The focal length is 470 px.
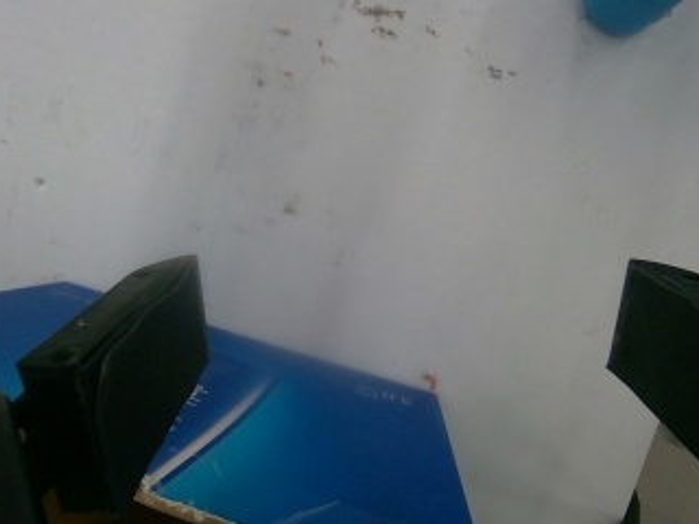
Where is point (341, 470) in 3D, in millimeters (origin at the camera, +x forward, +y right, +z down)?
(181, -3, 80)

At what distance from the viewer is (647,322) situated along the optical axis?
0.271ft

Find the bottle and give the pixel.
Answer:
(625,12)

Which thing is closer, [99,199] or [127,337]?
[127,337]

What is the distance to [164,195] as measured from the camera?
28.8cm

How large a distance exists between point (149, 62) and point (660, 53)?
0.297 meters

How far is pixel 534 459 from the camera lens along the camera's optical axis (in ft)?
0.958

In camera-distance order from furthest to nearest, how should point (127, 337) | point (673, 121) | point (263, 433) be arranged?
point (673, 121)
point (263, 433)
point (127, 337)

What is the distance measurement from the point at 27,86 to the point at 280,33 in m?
0.157

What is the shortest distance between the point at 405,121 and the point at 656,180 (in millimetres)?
152

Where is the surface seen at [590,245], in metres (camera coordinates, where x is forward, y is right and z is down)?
(0.277, 0.144, -0.010)

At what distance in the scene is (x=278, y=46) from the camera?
27.6 centimetres

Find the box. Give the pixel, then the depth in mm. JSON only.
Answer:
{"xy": [315, 448], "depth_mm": 191}

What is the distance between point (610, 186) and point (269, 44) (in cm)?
21.6

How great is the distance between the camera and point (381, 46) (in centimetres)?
27.2

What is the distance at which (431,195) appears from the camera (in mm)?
279

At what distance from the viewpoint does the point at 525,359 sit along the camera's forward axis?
11.26 inches

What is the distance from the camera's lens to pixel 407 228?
11.10 inches

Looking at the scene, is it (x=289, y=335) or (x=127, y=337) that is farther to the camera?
(x=289, y=335)
